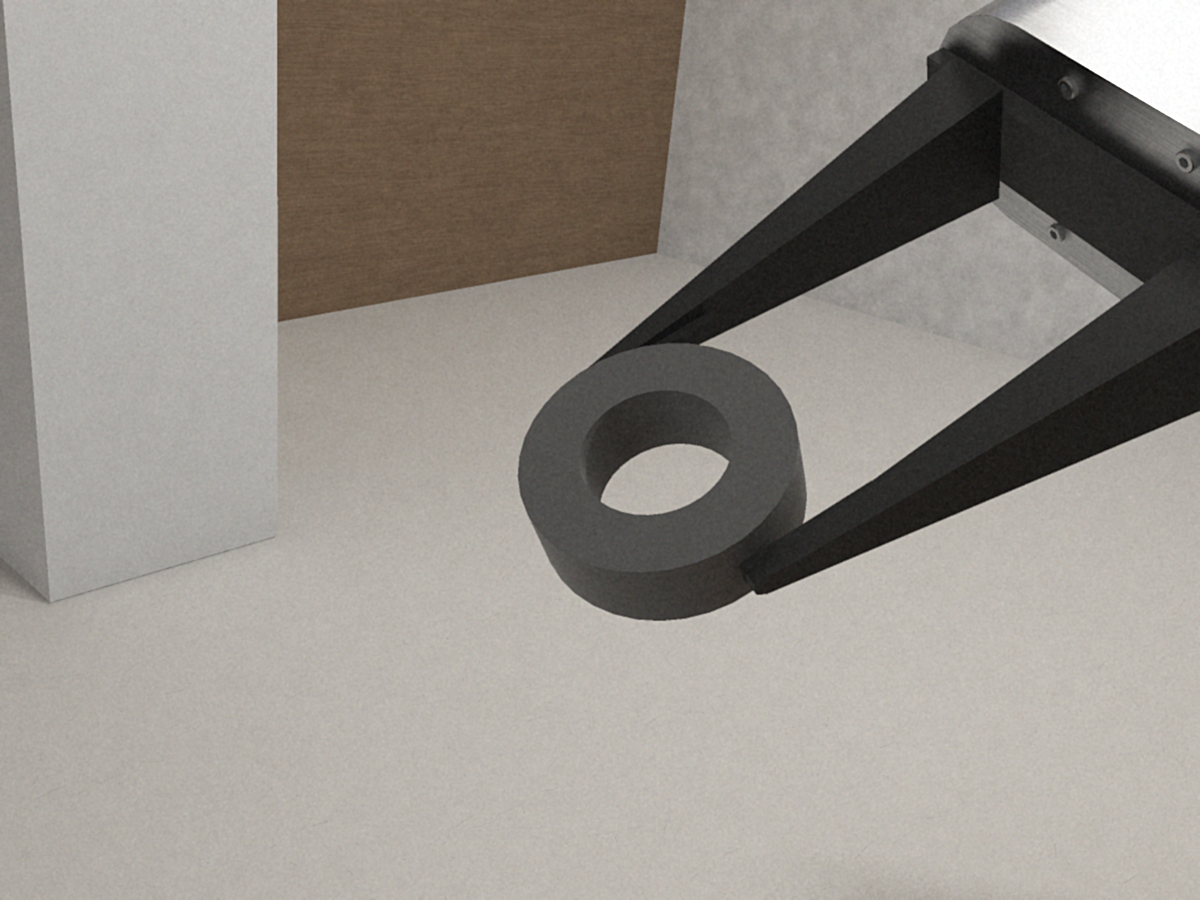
Query: Which sits closer to the camera, the point at [685, 446] or the point at [864, 369], in this frame? Use a full sentence.
Result: Looking at the point at [685, 446] and the point at [864, 369], what sits nearer the lens is the point at [685, 446].
Query: Figure out the depth difference between the point at [471, 351] and the closer point at [503, 495]
Use a full sentence.
Result: Taking the point at [503, 495] as the reference, the point at [471, 351] is farther away by 75cm.
Query: closest to cam between the point at [310, 22] and the point at [1197, 298]? Use a full sentence.
Result: Depth-wise, of the point at [310, 22] and the point at [1197, 298], the nearer is the point at [1197, 298].
Query: Give me the depth of the point at [491, 49]. Use a full sentence.
Result: From the viewpoint of this photo, the point at [491, 49] is 335cm away.
